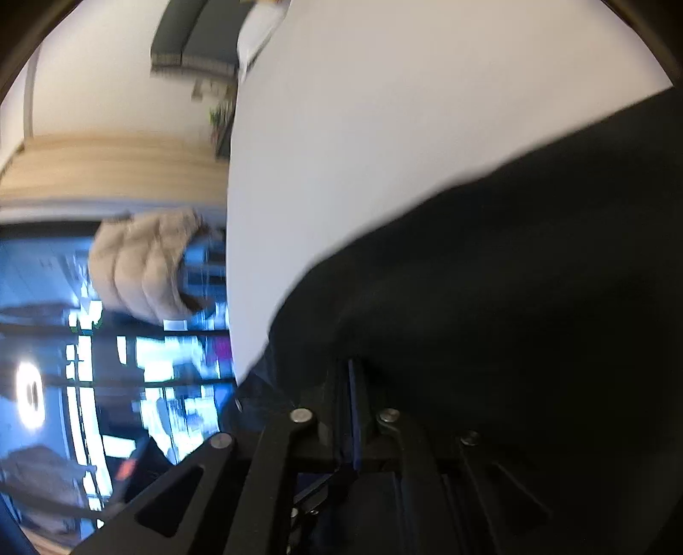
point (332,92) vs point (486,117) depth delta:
10.9 centimeters.
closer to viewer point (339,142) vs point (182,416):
Point (339,142).
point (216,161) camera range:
140.5 centimeters.
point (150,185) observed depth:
113.1 centimeters.
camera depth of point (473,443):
6.2 centimeters.
